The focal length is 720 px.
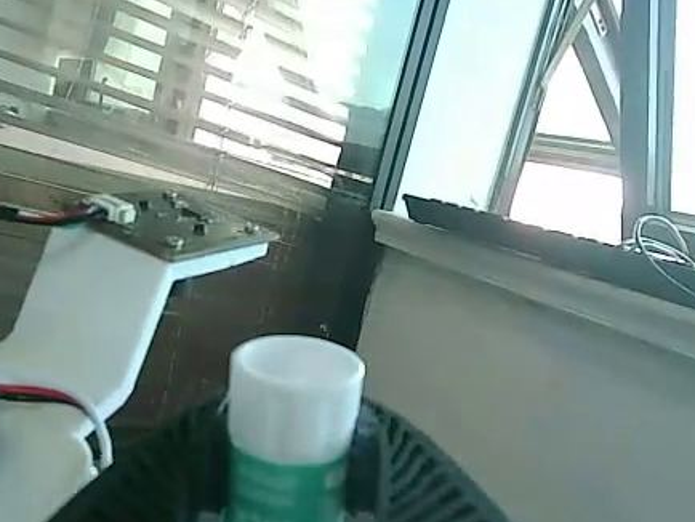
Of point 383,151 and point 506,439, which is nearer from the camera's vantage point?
point 506,439

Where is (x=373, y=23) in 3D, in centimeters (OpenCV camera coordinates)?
(2.6, -23.4, 71.8)

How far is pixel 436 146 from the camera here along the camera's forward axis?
774 millimetres

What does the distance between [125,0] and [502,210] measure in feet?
1.50

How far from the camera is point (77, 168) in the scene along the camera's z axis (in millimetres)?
602

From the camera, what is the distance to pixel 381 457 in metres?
0.11

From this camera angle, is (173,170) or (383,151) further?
(383,151)

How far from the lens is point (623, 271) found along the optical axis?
49.2 centimetres

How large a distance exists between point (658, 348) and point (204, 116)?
1.373 feet

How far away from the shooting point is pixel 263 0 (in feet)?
2.14

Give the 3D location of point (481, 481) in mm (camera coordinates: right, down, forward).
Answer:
(112, 185, 609)

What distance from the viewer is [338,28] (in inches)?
27.48

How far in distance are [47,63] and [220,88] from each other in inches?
5.80

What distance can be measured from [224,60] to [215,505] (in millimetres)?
584

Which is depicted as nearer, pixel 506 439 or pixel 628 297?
pixel 628 297

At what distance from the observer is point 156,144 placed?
63.3 cm

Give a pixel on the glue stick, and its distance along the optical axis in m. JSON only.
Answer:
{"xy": [284, 500], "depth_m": 0.111}

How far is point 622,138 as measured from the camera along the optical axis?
0.90 m
